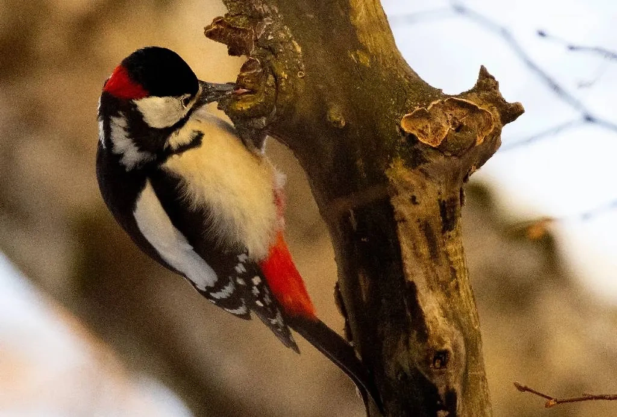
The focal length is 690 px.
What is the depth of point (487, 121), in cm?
29.9
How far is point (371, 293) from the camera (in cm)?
33.1
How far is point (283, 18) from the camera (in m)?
0.314
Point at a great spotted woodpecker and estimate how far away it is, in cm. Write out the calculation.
Pixel: (205, 200)
Edges: (113, 72), (378, 402)
Span in the image = √((378 - 113)² + (402 - 72)²) = 423 px
True span ≈ 21.5 cm
Distance from the camera = focal length · true span / span in the image = 690 · 21.5 / 423 = 35.1 cm
